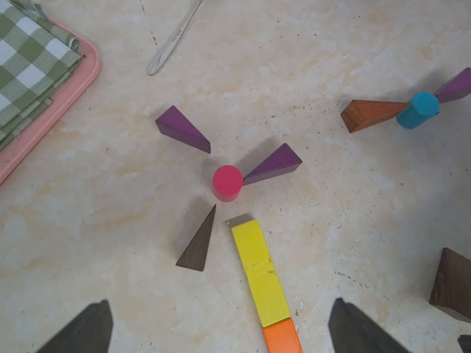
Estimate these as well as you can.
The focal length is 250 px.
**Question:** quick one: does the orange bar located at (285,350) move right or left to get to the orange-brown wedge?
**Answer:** Right

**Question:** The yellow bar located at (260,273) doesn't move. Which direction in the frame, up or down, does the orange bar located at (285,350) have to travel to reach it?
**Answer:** Up

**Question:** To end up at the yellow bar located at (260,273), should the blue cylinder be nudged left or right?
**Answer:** Left

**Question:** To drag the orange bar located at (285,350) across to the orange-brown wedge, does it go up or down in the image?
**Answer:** Up

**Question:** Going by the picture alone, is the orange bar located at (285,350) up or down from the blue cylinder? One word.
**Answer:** Down

